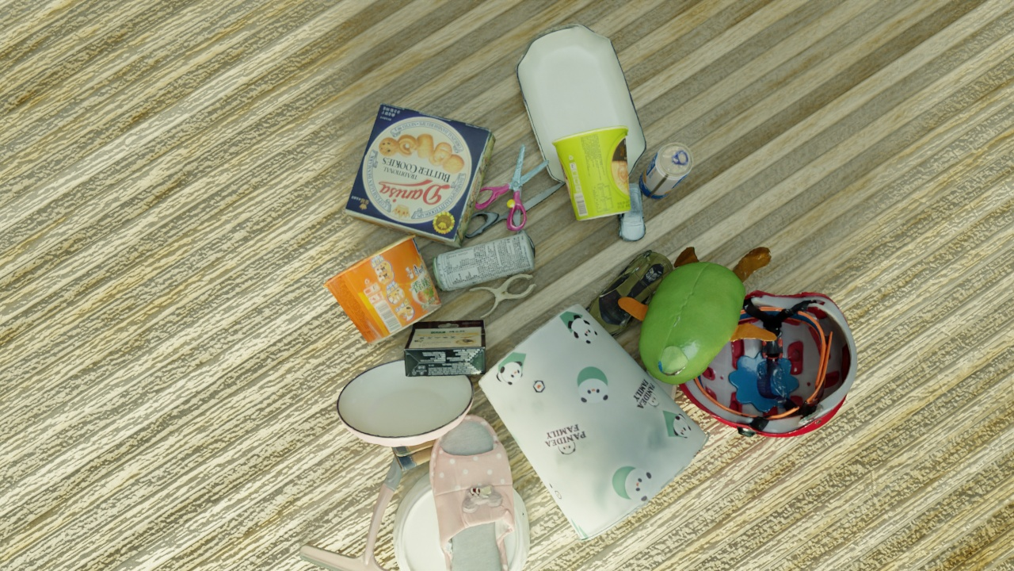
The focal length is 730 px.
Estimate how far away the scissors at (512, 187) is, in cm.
111.1
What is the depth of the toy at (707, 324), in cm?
99.6
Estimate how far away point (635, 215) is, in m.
1.102
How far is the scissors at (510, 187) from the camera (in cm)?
110.0
